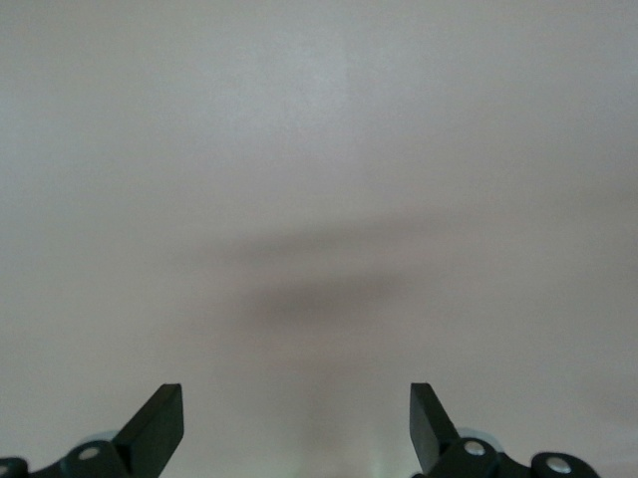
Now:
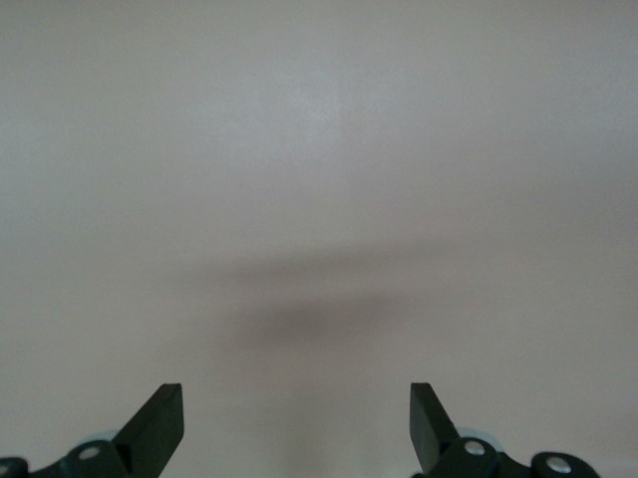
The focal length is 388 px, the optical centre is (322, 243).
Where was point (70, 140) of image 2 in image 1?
[54, 114]
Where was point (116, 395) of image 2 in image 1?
[121, 383]
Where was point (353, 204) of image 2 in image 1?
[363, 174]
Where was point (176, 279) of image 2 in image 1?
[177, 260]
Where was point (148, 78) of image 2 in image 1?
[133, 41]
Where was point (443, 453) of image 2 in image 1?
on the gripper
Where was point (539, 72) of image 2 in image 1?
[569, 17]
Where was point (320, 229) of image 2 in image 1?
[328, 202]
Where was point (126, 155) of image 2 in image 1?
[115, 129]
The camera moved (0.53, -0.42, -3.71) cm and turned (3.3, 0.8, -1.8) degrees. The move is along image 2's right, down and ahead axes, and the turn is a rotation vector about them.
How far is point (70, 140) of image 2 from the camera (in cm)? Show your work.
Match in image 1: (54, 114)
Lens distortion: small
With the camera's turn undone = (54, 114) rotated by (-3.3, -0.8, 1.8) degrees = (55, 129)
Disparity in x = 55 - 70 = -15 px
Pixels from centre = 55 - 322 = -267 px
Depth = (focal length · move right - pixels from centre · move ahead) / disparity = (388 · 0.53 - (-267) · (-3.71)) / (-15) = (205.64 - 990.57) / (-15) = -784.93 / (-15) = 52.3 cm
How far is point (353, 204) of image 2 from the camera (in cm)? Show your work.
Match in image 1: (363, 174)
Lens distortion: small
With the camera's turn undone = (363, 174) rotated by (-3.3, -0.8, 1.8) degrees = (359, 198)
Disparity in x = 359 - 353 = 6 px, too small to triangulate
Estimated depth ≈ 54.9 cm
